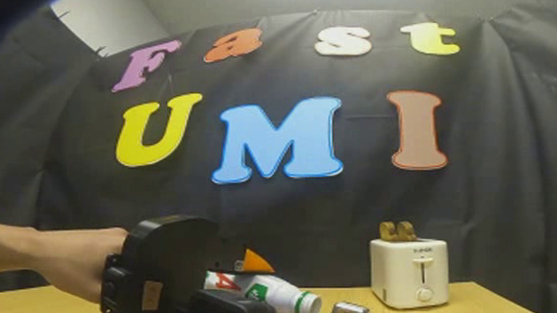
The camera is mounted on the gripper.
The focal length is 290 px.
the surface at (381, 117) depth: 0.778 metres
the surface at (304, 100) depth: 0.854 metres
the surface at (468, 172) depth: 0.673 metres
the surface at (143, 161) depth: 0.960 metres
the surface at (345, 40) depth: 0.905 metres
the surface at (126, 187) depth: 0.938 metres
